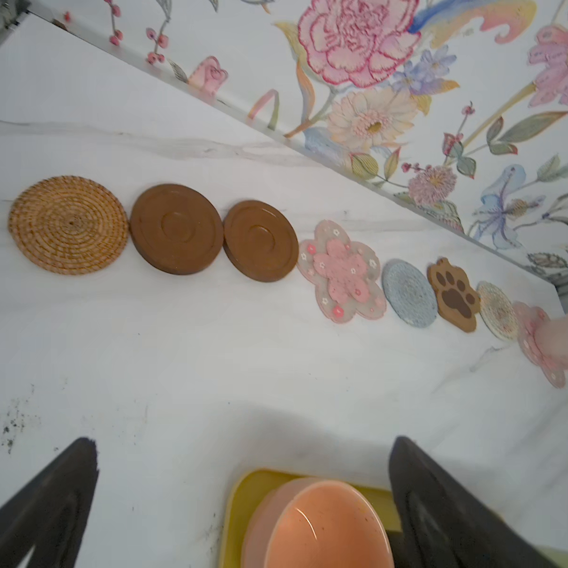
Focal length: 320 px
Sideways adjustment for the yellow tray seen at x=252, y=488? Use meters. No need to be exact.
Right by 0.01 meters.

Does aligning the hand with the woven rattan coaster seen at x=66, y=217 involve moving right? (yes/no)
No.

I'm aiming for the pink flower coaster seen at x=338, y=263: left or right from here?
Right.

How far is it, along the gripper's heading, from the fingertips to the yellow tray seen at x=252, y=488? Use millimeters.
About 121 millimeters.

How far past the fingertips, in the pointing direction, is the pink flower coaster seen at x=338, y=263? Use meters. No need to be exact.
About 0.36 meters.

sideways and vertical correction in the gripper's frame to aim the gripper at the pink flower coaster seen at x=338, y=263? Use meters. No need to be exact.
Right by 0.14 meters, down by 0.11 meters.

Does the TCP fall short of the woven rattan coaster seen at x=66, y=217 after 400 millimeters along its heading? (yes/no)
No.

